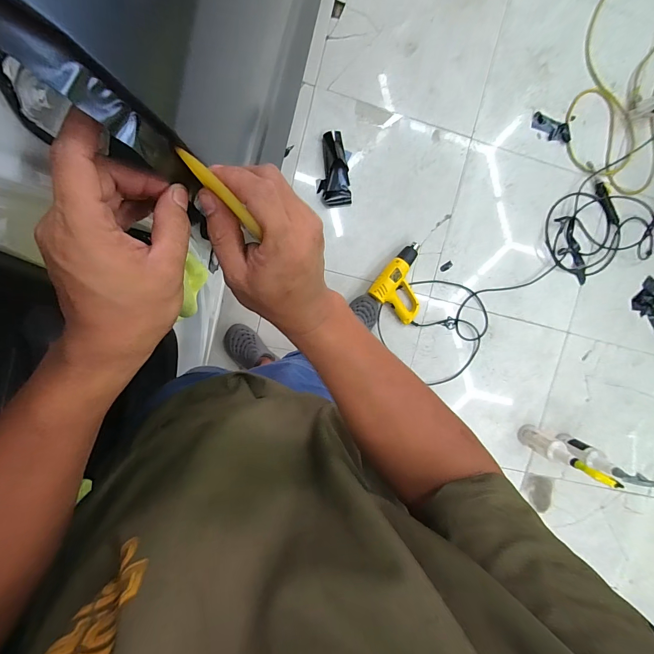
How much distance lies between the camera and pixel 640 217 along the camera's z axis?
4.618 ft

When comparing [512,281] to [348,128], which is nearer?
[348,128]

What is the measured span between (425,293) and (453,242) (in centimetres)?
23.0

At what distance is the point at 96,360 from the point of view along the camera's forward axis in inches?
7.74

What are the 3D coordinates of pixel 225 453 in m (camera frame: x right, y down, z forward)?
(-0.088, 0.108, 0.292)

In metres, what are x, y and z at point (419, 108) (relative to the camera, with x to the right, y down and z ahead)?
(0.349, -0.835, 1.308)

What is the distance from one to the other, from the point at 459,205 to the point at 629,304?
89.5cm

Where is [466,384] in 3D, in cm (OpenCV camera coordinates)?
(57.0, 23.5, 143.1)

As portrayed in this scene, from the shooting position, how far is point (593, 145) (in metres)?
1.41

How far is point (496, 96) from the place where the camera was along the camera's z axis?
1.32 meters

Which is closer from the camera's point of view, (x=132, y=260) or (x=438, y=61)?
(x=132, y=260)

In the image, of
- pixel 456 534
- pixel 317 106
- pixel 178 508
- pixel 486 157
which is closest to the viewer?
pixel 178 508

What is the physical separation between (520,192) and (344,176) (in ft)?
2.34

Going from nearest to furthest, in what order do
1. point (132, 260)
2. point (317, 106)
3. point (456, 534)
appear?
1. point (132, 260)
2. point (456, 534)
3. point (317, 106)

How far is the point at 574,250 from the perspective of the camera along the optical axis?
4.673 ft

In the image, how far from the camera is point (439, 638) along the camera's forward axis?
0.17 m

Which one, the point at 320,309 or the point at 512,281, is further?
the point at 512,281

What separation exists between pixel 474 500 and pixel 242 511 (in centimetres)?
17.7

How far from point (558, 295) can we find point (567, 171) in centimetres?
48.6

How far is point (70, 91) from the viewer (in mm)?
146

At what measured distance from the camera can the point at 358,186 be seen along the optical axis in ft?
4.12

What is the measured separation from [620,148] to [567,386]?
3.278 ft

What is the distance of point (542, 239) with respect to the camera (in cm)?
139.6
